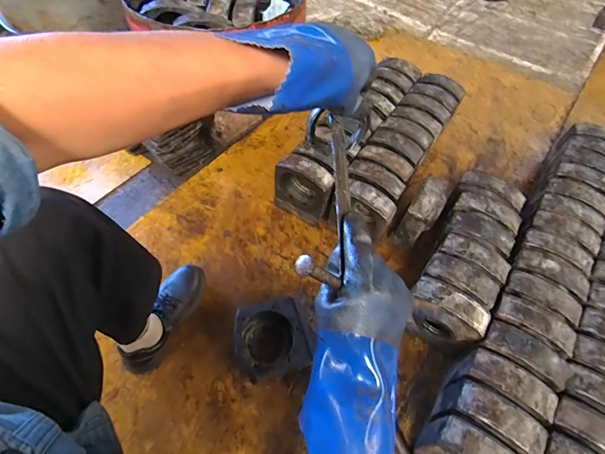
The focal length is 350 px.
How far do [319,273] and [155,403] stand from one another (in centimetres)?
67.9

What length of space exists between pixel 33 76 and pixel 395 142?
93.0 centimetres

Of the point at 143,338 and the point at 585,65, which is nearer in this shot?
the point at 143,338

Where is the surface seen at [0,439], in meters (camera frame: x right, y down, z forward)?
(-0.221, 0.155, 0.252)

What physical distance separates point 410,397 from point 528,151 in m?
1.05

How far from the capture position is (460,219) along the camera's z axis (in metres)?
0.90

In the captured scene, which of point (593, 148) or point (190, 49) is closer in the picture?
point (190, 49)

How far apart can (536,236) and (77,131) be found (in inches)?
39.11

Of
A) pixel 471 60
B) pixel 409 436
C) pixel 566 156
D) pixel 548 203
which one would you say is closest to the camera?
pixel 409 436

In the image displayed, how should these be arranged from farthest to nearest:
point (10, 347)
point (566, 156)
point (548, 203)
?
point (566, 156), point (548, 203), point (10, 347)

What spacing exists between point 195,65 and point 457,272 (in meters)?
0.72

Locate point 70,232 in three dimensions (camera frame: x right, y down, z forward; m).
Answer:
(-0.293, 0.007, 0.435)

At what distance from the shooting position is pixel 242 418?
0.77 meters

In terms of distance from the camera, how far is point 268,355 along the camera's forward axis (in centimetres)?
86.1

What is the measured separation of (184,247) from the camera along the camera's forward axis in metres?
0.99

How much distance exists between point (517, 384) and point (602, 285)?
37.5 centimetres

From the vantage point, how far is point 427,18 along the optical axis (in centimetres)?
191.1

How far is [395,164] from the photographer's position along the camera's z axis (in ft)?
3.21

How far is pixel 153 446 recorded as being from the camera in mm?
728

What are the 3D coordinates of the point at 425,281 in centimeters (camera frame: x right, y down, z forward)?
(28.4, 12.5, 79.7)

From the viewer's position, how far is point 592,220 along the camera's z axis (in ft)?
3.04

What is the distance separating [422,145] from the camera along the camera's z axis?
3.449 ft

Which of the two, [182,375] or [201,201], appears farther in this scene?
[201,201]
